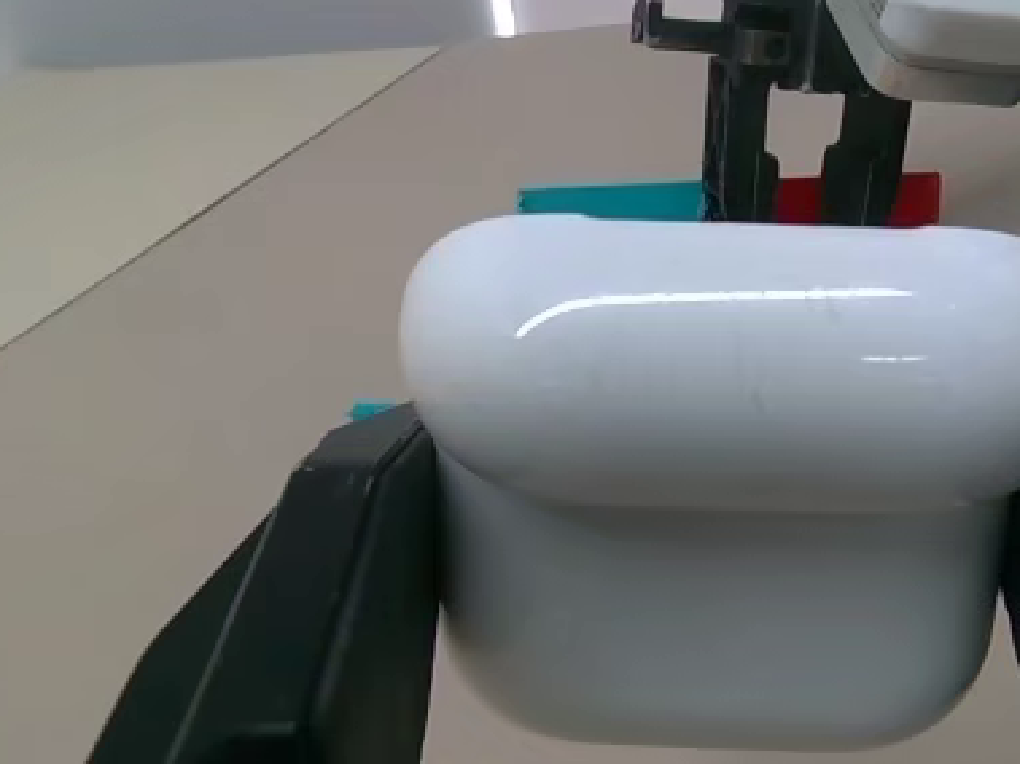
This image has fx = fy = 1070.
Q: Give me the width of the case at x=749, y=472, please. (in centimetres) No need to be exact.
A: ~4 centimetres.
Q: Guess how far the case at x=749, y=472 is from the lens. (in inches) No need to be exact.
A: ~3 inches.
